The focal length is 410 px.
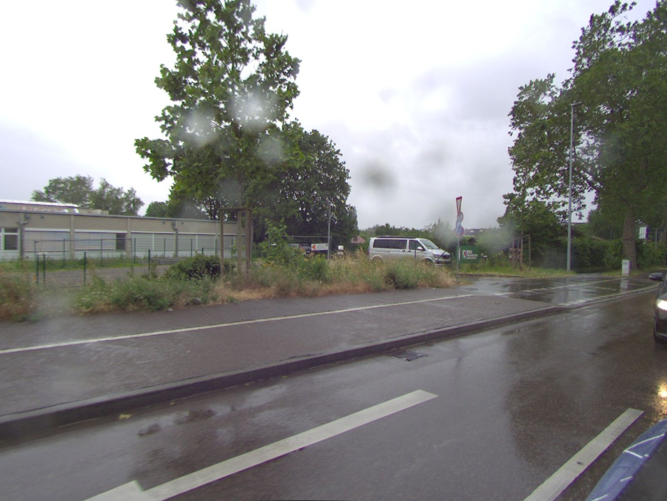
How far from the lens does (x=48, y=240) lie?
32.6 m

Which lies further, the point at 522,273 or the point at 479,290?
the point at 522,273

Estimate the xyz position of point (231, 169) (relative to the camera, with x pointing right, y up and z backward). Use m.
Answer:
(-2.45, 1.86, -9.68)

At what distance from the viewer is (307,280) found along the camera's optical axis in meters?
11.0

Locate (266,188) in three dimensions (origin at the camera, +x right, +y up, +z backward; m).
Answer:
(-7.30, 6.40, -44.15)

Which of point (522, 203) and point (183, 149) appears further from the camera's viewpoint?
point (522, 203)

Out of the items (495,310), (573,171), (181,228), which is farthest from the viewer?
(181,228)

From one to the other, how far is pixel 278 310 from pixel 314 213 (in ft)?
120

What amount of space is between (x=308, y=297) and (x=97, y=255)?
32.9 metres

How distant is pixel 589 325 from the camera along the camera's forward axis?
8773mm

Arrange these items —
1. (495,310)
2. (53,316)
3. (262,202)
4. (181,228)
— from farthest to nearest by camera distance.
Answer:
(262,202) → (181,228) → (495,310) → (53,316)

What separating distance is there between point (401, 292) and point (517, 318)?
315cm

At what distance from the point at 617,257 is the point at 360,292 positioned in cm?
2904

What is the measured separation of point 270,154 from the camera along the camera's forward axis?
8759 millimetres

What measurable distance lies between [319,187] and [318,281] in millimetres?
34776

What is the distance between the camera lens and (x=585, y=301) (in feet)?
41.6

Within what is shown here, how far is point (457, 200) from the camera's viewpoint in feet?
53.4

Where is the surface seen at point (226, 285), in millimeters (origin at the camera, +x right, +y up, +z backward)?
(-2437, -759, -9265)

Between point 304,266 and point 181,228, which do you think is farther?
point 181,228

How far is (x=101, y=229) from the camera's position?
117 ft

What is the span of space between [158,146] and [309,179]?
35.3 metres

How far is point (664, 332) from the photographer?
7.04m

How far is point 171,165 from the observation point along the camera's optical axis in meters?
10.2
